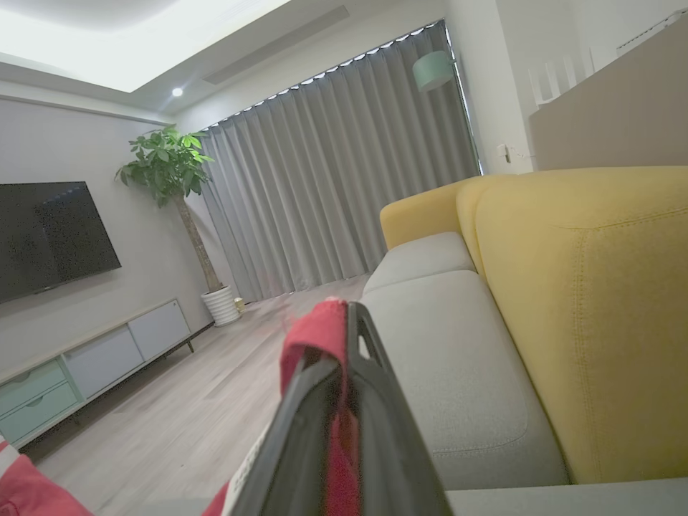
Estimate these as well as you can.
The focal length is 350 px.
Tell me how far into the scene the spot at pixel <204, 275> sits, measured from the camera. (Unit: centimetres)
Roughly 383.2 cm from the viewpoint.
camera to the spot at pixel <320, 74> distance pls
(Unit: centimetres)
372.2 cm from the camera.
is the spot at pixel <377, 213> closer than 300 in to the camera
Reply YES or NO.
YES.
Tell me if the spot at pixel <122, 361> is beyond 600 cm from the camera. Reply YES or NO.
NO.
